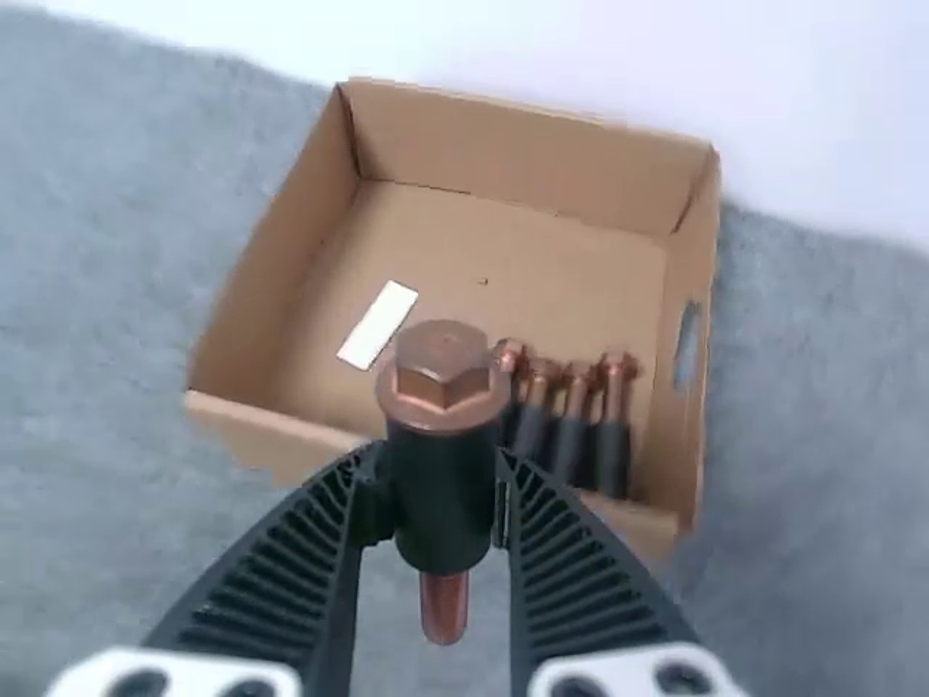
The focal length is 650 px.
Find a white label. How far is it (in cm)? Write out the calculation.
Location: (379, 324)
Edges: (350, 364), (406, 286)
Span in the image = sqrt((406 - 350)^2 + (364 - 286)^2) = 96 px
Real span: about 5.1 cm
Depth = focal length * real span / span in the image = 650 * 5.1 / 96 = 34.5 cm
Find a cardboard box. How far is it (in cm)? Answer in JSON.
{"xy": [277, 234], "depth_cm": 30.0}
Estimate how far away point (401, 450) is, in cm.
11.0
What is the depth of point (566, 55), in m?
0.358
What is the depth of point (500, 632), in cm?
27.0
